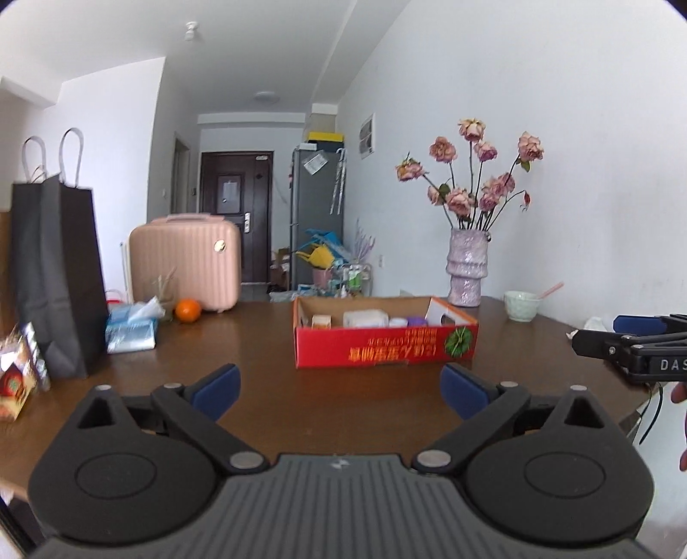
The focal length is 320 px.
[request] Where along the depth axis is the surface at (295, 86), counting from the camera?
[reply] 3.343 m.
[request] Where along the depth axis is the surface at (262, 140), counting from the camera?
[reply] 4.644 m.
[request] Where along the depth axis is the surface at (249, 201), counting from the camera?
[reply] 4.816 m.
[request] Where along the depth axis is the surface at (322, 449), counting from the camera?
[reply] 0.315 m.
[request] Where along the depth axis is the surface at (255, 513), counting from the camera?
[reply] 0.043 m.
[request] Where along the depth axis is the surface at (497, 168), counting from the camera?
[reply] 1.047 m.
